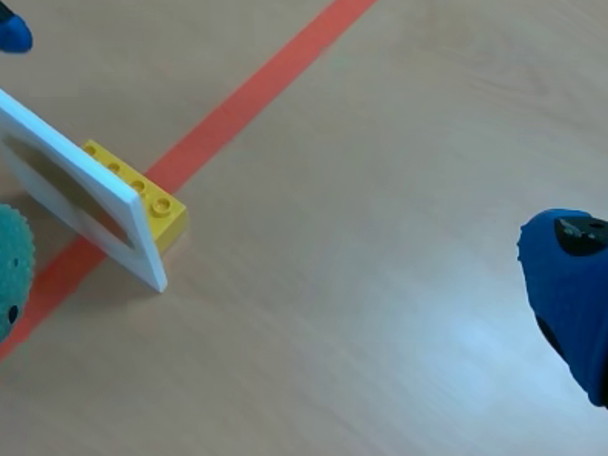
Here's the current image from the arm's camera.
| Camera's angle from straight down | 23 deg |
